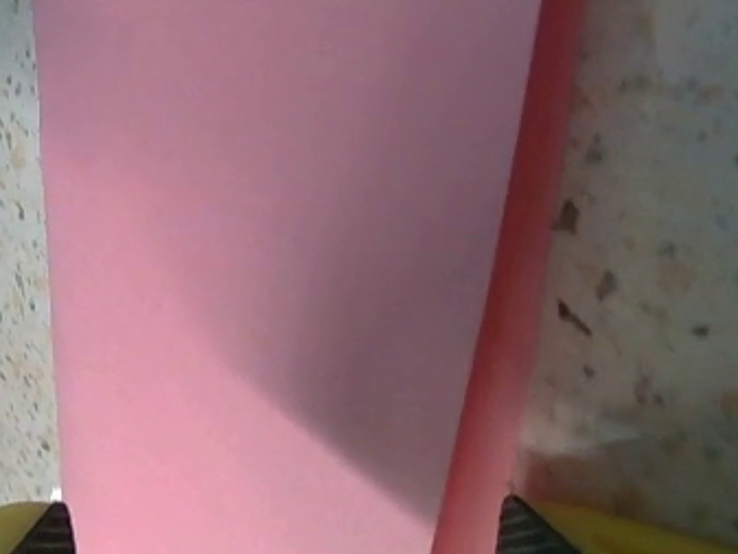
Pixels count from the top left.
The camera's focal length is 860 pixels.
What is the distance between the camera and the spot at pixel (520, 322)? 9 centimeters
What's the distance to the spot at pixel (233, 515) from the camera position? 14 centimeters
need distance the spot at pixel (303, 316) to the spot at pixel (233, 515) 4 centimeters
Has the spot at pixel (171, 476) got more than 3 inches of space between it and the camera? yep
